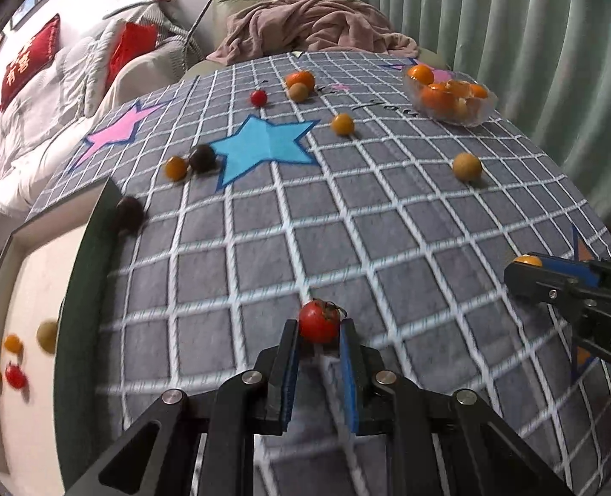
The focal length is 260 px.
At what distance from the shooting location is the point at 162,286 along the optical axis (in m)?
0.148

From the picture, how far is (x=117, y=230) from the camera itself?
18.0 centimetres

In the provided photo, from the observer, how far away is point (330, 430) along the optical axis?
97 mm

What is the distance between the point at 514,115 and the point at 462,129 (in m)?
0.556

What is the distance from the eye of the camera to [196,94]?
36.6 cm

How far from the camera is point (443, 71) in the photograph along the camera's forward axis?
0.270 m

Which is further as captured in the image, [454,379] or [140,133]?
[140,133]

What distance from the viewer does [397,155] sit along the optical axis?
21.1cm

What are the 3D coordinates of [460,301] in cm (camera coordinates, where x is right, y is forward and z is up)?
(8.8, 12.8, -3.0)

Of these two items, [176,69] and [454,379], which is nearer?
[454,379]

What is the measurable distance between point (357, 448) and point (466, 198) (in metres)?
0.188

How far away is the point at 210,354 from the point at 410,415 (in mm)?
102

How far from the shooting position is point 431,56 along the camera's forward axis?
683mm

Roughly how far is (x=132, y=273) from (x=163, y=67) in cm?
89.2

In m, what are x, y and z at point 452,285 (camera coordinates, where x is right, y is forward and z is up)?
(0.085, 0.135, -0.021)

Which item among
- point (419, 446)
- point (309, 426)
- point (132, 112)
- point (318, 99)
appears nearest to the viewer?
point (419, 446)

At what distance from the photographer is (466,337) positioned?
115 mm

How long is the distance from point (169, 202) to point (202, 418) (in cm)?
18.0

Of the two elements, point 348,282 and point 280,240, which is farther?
point 280,240

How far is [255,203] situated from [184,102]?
0.307 metres

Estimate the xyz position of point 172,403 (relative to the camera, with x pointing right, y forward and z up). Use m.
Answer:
(-0.041, 0.061, -0.046)

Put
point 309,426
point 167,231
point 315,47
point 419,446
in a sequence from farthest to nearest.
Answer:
point 315,47 → point 167,231 → point 309,426 → point 419,446

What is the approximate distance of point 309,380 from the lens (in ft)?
0.367
